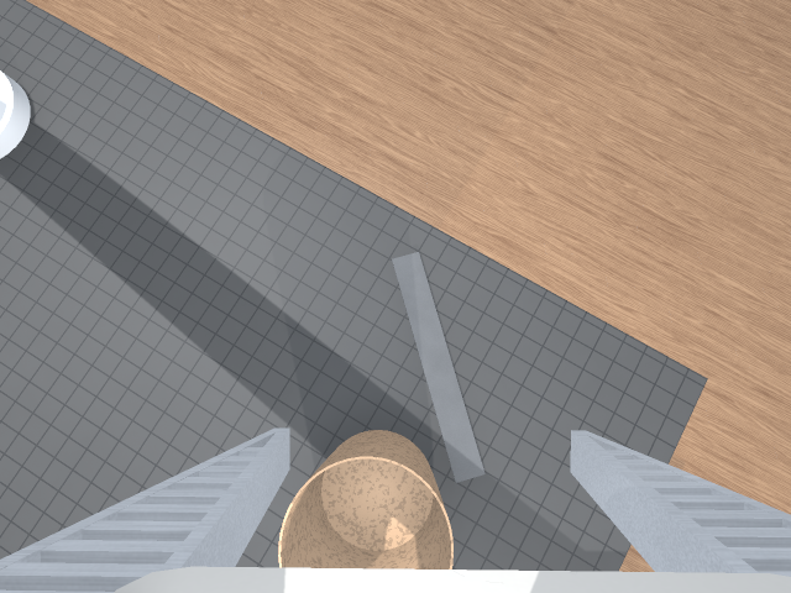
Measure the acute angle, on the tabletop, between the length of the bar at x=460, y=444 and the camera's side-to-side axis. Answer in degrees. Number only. 74
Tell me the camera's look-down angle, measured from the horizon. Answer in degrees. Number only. 80
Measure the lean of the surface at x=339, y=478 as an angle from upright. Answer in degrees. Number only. 90
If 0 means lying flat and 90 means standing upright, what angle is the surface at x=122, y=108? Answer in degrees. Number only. 0
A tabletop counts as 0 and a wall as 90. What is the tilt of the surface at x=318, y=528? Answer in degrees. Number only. 89
